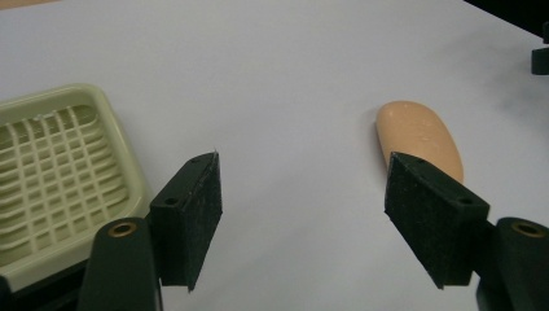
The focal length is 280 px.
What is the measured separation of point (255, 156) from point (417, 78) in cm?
19.7

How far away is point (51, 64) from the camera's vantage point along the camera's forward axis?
0.250 m

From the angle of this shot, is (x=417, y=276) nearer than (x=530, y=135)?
Yes

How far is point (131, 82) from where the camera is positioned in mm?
247

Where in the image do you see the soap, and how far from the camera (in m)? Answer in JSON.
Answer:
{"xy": [420, 136], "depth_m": 0.206}

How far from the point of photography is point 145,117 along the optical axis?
225 millimetres

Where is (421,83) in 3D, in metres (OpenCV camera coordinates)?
(0.150, -0.074, 0.286)

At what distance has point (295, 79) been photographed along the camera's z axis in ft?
0.888

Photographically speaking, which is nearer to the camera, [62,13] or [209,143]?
[209,143]

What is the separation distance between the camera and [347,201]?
0.197 metres

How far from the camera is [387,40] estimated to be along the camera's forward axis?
32.9 cm

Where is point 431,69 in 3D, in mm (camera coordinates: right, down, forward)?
(171, -94, 303)

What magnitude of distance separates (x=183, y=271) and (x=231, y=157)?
0.143m

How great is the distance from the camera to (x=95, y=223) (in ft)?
0.509

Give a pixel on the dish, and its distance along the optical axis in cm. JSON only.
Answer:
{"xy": [57, 175], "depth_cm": 16.8}

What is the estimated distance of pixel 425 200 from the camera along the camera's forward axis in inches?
3.08

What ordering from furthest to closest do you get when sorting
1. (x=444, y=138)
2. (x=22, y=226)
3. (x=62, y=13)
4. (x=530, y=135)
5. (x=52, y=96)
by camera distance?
(x=62, y=13) → (x=530, y=135) → (x=444, y=138) → (x=52, y=96) → (x=22, y=226)

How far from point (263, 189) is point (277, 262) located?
0.164ft

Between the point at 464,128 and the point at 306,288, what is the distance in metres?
0.205
